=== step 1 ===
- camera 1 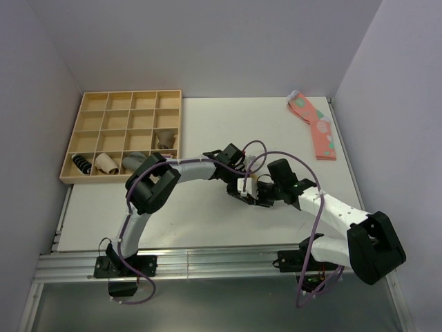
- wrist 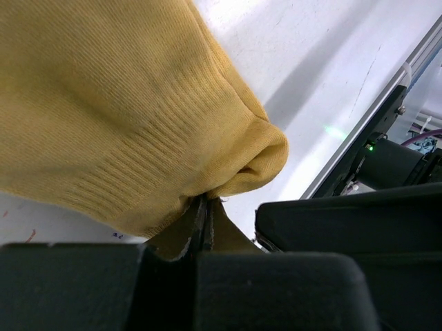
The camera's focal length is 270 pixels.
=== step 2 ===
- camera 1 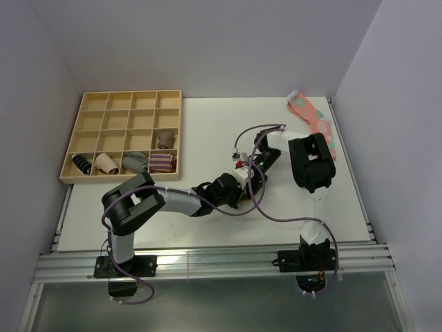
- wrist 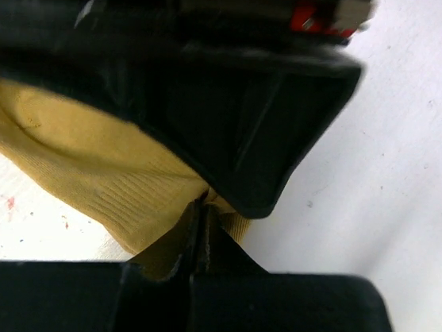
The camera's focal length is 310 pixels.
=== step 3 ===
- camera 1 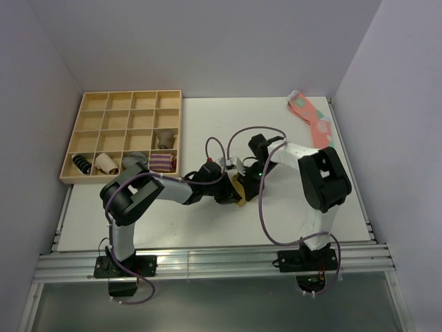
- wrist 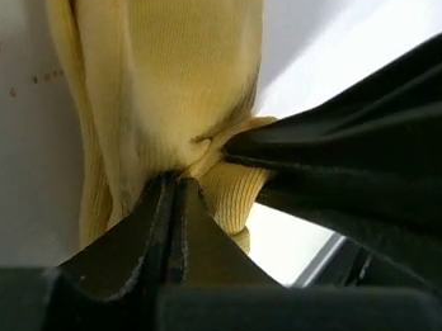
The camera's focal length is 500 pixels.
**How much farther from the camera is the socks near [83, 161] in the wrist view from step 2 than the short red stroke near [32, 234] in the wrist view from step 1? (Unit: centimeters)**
5.7

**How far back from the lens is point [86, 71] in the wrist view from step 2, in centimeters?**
7.4

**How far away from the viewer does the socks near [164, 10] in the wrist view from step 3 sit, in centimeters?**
11.5

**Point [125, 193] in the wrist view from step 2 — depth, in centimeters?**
14.9

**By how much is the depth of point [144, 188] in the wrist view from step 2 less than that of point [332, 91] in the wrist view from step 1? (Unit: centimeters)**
6.5

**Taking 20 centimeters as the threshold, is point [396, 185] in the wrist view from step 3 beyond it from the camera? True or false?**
False.

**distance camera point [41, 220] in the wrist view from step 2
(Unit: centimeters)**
14.6

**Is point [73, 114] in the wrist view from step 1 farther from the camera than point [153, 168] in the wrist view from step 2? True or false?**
False.

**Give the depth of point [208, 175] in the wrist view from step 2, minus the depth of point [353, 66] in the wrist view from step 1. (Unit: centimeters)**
-10.7

